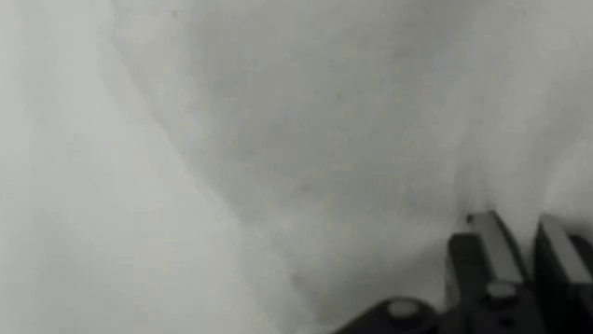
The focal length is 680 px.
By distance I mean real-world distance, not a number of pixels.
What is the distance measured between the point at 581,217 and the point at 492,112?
1.27 inches

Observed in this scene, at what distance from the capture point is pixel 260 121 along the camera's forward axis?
170mm

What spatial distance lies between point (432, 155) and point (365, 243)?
0.028 meters

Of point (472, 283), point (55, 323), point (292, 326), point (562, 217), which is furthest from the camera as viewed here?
point (55, 323)

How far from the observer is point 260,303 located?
201 millimetres

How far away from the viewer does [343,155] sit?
168 mm

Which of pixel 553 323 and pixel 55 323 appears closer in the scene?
pixel 553 323

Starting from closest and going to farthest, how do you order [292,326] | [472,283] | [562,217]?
[472,283], [562,217], [292,326]

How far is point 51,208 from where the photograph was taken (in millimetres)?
224

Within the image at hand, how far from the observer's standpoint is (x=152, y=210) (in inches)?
8.34

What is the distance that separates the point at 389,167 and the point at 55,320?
0.418 ft

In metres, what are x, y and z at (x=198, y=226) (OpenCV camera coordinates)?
(-0.028, 0.018, 0.207)

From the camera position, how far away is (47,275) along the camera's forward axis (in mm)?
229

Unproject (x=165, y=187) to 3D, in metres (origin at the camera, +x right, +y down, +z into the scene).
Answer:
(-0.038, 0.006, 0.209)

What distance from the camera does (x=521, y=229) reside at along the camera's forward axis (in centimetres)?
15.8

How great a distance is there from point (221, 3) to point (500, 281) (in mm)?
90

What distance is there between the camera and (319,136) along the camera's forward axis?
16.8 centimetres

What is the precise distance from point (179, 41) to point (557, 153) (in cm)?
9.3

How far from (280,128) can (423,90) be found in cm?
3.6

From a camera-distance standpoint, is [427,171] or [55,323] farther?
[55,323]

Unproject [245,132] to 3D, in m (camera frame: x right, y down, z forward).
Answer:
(-0.012, -0.009, 0.171)

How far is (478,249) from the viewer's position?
0.147m
